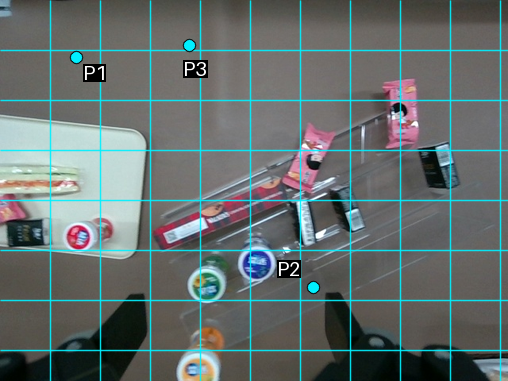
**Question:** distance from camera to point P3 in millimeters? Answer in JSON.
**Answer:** {"value_mm": 614}

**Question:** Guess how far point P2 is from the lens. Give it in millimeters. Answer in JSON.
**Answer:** {"value_mm": 635}

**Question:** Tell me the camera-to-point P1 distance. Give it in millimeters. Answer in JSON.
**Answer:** {"value_mm": 615}

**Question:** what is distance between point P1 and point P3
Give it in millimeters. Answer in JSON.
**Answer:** {"value_mm": 232}

